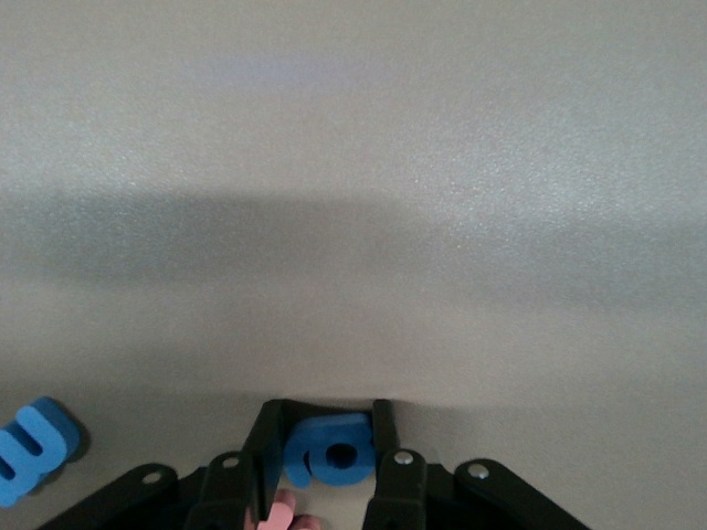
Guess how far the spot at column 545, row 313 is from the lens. 15.1 centimeters
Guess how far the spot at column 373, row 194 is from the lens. 14.7 centimeters
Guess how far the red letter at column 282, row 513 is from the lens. 15.3 centimeters
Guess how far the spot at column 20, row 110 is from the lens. 14.4 centimeters
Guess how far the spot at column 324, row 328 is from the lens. 15.2 centimeters
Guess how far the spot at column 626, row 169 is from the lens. 14.5 centimeters
